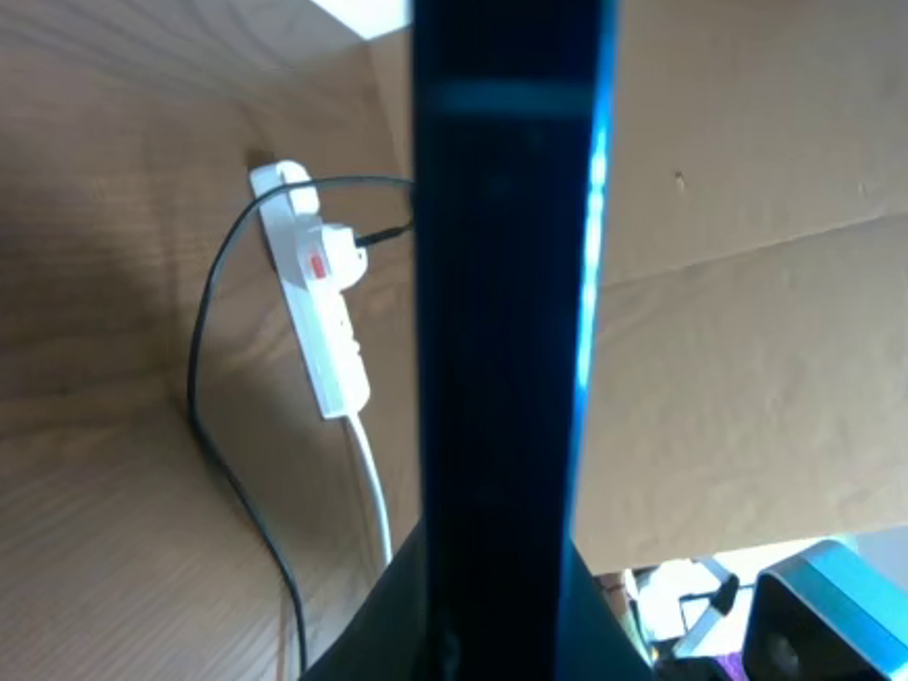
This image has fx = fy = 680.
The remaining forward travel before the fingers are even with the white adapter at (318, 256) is 40.5 cm.
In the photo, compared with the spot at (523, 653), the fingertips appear higher.
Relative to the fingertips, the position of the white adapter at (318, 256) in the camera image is higher.
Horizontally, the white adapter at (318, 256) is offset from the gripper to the left.
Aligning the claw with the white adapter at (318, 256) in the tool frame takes 13.6 cm left and 11.8 cm down.
